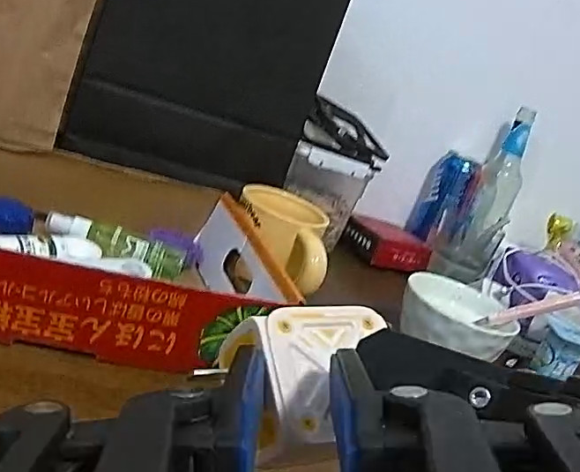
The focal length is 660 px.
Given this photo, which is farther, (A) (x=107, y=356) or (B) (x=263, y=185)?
(B) (x=263, y=185)

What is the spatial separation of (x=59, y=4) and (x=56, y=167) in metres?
0.208

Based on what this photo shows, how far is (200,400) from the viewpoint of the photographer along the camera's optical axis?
0.353ft

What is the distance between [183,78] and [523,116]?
0.500m

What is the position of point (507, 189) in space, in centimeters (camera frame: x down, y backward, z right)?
(-6.6, -92.1, 31.5)

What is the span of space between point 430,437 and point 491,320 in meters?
0.572

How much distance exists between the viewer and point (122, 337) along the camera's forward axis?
0.425 metres

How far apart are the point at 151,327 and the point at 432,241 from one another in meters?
0.534

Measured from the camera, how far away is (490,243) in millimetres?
872

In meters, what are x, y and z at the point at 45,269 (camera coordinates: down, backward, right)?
(0.022, -0.385, -0.150)

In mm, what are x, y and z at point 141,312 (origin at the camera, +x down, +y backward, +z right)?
(50, -421, -97)

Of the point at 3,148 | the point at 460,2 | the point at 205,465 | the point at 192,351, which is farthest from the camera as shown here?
the point at 460,2

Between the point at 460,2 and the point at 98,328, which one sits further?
the point at 460,2

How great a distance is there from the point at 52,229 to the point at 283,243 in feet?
0.726

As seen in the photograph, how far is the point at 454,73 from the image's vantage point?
0.890 m

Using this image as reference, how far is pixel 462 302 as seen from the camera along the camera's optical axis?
66.6 centimetres

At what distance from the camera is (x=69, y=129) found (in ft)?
2.231

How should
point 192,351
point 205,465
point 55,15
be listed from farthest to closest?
point 55,15, point 192,351, point 205,465

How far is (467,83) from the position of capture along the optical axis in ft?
2.954

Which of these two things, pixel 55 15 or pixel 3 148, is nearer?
pixel 3 148

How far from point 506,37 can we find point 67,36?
602 mm

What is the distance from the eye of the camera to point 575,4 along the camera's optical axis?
892 mm

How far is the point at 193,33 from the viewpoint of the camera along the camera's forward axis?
0.675 metres
